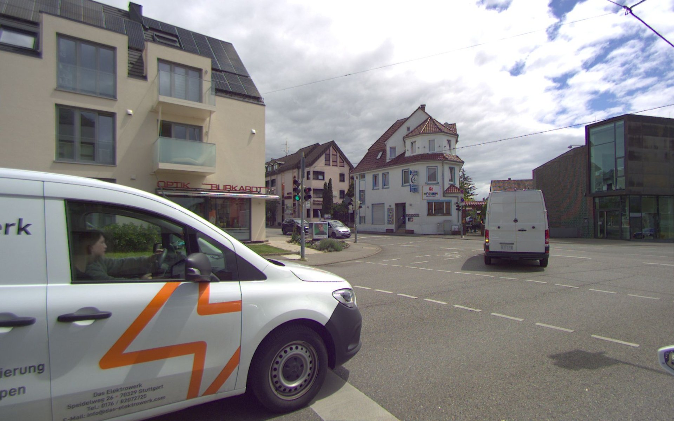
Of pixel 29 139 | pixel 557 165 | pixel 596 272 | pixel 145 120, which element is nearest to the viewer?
pixel 596 272

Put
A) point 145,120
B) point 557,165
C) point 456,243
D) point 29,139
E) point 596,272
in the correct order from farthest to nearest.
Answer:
1. point 557,165
2. point 456,243
3. point 145,120
4. point 29,139
5. point 596,272

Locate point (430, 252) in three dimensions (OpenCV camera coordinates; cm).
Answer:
(426, 177, 1616)

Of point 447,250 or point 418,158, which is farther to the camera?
point 418,158

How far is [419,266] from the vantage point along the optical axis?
37.7 ft

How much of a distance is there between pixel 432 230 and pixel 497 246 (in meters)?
24.8

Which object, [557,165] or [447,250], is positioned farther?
[557,165]

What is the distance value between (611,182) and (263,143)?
2828 centimetres

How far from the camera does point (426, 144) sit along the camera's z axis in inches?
1431

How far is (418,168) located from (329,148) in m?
25.6

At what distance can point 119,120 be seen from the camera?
15.0m

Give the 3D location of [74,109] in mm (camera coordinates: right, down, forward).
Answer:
(-10934, -4092, 14234)

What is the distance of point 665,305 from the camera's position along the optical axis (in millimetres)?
6273

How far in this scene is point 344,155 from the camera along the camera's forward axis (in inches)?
2379

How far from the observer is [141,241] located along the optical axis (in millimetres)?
2275

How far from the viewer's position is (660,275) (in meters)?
9.61

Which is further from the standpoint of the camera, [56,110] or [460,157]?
[460,157]

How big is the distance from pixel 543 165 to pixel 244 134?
3501 cm

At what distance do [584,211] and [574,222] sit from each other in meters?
1.39

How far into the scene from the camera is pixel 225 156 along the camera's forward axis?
17.7m

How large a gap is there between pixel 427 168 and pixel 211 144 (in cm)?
2532

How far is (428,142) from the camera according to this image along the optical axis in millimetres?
36528

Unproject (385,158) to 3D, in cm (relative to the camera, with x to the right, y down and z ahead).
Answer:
(532, -608, 4009)
